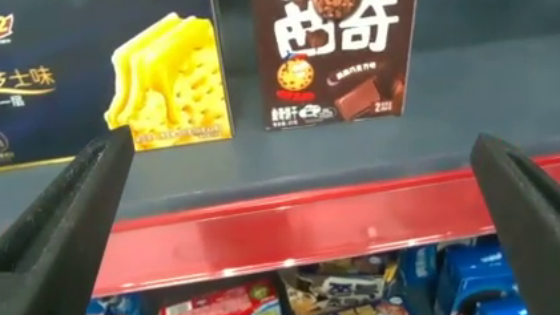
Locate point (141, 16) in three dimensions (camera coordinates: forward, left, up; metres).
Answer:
(0.221, 0.070, 0.072)

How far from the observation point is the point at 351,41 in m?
0.249

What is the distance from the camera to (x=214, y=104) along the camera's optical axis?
0.852 feet

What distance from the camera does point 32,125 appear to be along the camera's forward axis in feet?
0.828

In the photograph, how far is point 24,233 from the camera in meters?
0.083

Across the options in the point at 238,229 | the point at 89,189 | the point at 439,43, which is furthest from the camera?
the point at 439,43

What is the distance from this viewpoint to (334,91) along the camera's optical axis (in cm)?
26.8

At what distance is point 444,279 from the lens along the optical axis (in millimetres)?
571

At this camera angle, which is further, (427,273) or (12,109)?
(427,273)

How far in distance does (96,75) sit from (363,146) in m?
0.157

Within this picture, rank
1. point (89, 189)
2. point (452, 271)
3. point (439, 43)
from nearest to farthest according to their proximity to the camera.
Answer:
point (89, 189)
point (439, 43)
point (452, 271)

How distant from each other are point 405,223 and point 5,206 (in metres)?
0.229

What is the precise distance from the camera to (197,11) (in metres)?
0.223

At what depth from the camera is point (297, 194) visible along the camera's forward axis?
0.781 ft

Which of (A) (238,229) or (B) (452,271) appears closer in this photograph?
(A) (238,229)

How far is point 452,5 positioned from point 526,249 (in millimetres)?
395

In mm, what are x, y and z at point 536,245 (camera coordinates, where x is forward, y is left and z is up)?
(93, -54, -19)

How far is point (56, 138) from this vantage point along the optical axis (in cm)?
26.0

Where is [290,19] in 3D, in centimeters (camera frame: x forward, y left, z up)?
(23.6, -0.6, 7.4)

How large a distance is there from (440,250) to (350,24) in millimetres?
467

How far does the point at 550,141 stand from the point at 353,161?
118 mm

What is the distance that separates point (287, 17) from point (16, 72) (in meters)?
0.149
